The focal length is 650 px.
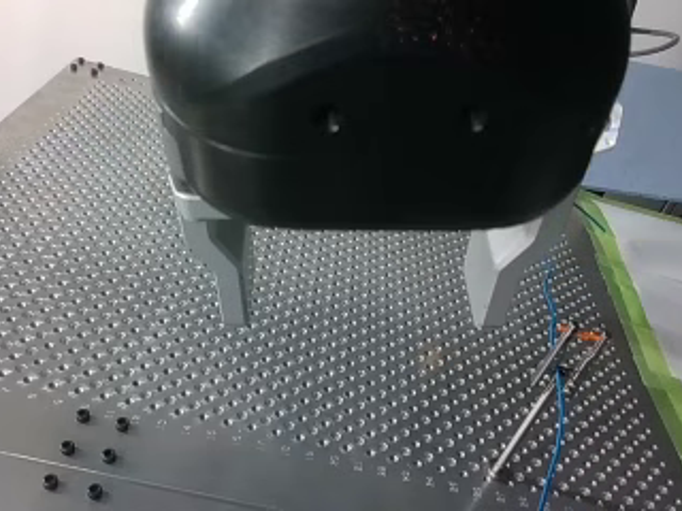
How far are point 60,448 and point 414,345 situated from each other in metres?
0.344

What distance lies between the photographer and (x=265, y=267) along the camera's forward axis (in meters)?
0.701

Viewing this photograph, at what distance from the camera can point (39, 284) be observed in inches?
23.18

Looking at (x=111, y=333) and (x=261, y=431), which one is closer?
(x=261, y=431)

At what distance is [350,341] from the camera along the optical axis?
636mm

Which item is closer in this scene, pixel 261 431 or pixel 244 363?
pixel 261 431

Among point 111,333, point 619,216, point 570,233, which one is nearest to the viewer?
point 111,333

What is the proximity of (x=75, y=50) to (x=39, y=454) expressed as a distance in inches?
57.26

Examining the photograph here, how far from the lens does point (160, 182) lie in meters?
0.786

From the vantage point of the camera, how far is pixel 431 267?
78.7 cm

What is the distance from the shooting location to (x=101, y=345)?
54.7 centimetres

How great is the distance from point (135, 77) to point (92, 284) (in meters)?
0.512

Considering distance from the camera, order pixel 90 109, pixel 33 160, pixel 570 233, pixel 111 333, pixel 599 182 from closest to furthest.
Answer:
pixel 111 333, pixel 33 160, pixel 90 109, pixel 570 233, pixel 599 182

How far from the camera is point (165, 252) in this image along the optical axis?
0.676 meters

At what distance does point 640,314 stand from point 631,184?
387 millimetres

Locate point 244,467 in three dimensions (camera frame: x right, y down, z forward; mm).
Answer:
(-74, 161, 486)

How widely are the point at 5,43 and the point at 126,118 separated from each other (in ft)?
3.295

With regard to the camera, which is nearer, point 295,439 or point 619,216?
point 295,439

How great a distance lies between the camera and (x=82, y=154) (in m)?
0.792

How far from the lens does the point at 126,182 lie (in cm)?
76.7

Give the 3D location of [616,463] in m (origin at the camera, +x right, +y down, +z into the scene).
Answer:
(0.251, 0.189, 0.596)

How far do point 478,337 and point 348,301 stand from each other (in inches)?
5.69

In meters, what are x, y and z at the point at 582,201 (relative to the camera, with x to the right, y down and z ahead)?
(0.389, -0.087, 1.066)
